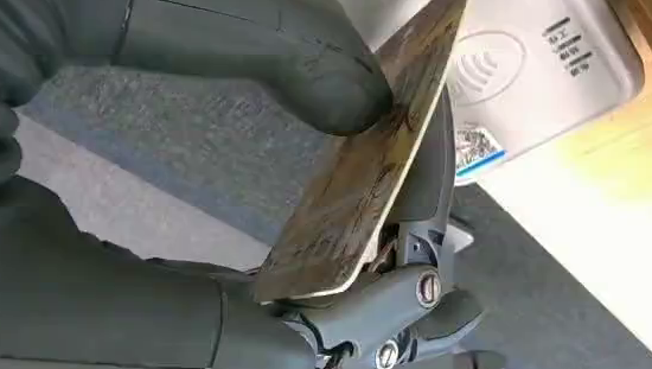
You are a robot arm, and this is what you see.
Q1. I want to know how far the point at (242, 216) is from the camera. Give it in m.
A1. 1.575 m

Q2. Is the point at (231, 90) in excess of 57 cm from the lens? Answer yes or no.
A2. yes

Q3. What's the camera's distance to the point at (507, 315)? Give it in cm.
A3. 198.3 cm

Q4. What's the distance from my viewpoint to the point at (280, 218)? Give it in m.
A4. 1.569 m

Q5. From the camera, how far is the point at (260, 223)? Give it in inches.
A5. 62.9 in

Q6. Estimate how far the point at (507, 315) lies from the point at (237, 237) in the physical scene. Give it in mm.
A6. 1102 mm

